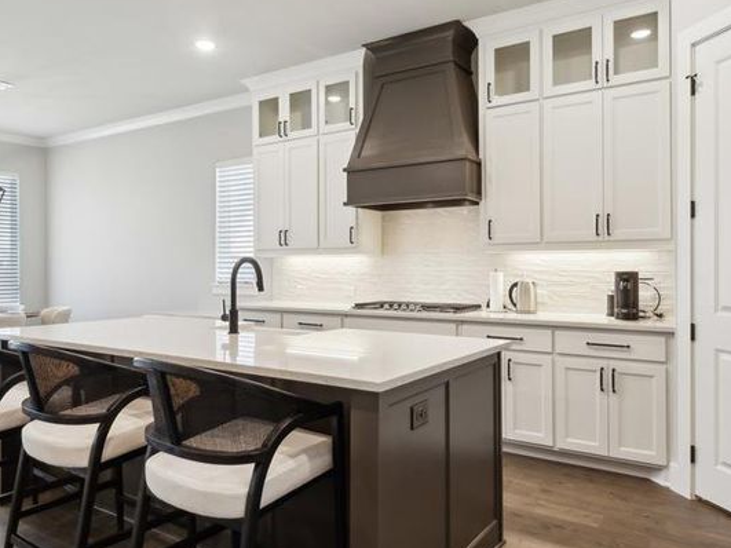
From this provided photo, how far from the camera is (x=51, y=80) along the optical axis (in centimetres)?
536

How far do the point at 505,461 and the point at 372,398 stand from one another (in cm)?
239

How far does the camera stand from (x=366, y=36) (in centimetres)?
442

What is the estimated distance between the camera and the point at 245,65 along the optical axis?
5.05 m

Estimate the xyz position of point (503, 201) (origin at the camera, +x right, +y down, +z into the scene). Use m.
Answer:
(0.97, -0.51, 4.09)

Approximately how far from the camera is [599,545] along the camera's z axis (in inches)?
104

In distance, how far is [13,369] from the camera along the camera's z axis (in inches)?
99.9

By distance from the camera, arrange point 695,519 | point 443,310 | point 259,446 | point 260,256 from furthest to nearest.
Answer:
point 260,256 → point 443,310 → point 695,519 → point 259,446

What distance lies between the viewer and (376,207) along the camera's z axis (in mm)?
4618

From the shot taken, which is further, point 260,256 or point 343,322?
point 260,256

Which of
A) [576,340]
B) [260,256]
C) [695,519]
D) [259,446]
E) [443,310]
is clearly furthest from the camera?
[260,256]

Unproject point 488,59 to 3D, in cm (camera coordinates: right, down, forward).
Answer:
(88, -154, 416)

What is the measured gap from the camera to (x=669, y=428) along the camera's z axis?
3325mm

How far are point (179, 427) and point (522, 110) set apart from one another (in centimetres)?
320

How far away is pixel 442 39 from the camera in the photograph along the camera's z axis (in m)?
4.15

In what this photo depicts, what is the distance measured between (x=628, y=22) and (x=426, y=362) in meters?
2.92

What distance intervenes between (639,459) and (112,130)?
665cm

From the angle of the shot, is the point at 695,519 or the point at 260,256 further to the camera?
the point at 260,256

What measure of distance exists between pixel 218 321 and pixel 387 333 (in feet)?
4.32

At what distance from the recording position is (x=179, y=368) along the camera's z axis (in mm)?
1671

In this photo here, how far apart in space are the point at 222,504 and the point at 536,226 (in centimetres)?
296

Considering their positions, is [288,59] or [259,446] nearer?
[259,446]

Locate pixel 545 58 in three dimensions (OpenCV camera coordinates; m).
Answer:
(1.21, -1.46, 3.91)
